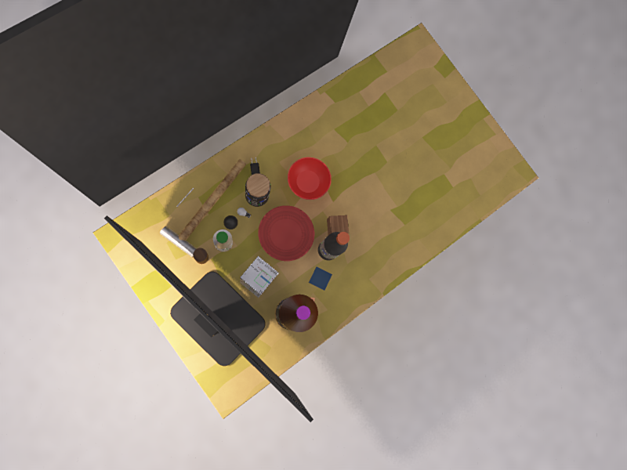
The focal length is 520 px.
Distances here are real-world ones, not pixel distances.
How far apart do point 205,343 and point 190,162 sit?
3.194ft

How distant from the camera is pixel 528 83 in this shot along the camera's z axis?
7.865 feet

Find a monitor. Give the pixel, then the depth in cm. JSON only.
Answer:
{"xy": [224, 309], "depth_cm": 140.2}

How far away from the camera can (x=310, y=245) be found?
57.03 inches

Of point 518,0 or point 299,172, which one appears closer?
point 299,172

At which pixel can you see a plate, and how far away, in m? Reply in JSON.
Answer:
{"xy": [286, 233], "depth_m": 1.464}

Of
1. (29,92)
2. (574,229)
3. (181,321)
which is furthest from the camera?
(574,229)

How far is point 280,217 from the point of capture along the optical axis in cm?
146.7

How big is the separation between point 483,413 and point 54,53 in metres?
1.97

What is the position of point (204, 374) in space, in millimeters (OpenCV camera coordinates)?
(-292, 374, 1378)

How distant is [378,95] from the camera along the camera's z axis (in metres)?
1.57

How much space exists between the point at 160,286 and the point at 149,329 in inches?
26.78

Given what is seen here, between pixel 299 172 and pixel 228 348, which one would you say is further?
pixel 299 172

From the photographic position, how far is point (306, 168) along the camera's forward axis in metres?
1.50

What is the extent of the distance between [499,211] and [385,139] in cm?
96.0

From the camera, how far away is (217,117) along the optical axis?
2006mm

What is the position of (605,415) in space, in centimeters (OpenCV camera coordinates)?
(124.2, 76.9, 219.5)

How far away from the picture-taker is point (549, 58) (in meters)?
2.43

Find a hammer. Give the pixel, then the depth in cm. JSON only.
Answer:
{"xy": [201, 212], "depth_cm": 142.0}

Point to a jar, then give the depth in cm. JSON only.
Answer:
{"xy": [257, 189], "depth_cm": 134.9}

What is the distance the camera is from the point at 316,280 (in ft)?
4.77
